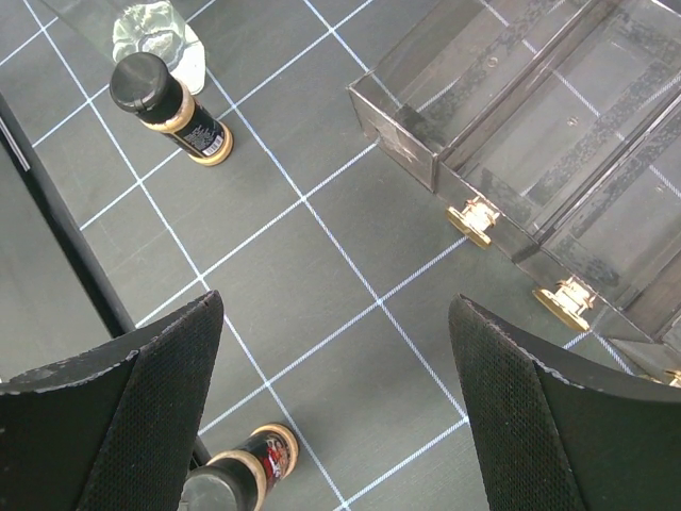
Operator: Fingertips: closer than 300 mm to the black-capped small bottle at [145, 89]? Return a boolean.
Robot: true
